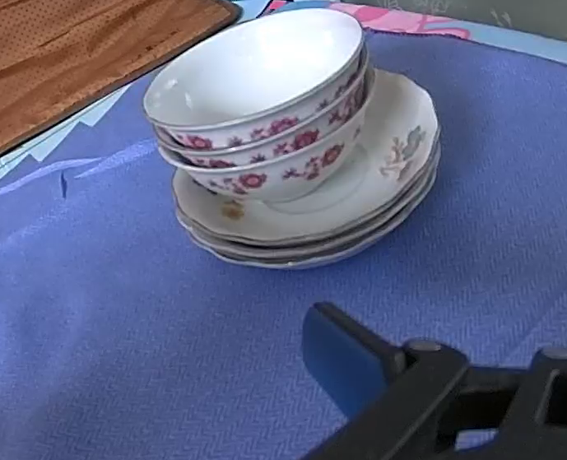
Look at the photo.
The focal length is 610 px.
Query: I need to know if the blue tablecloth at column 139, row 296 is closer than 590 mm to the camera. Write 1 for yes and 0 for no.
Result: 1
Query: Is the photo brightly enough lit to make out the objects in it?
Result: Yes, well enough lit
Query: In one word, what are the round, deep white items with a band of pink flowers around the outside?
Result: Bowls
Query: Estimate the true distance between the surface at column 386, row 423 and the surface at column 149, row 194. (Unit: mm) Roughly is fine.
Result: 272 mm
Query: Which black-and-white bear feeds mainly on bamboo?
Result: The giant panda
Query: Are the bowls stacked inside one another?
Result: Yes, they are
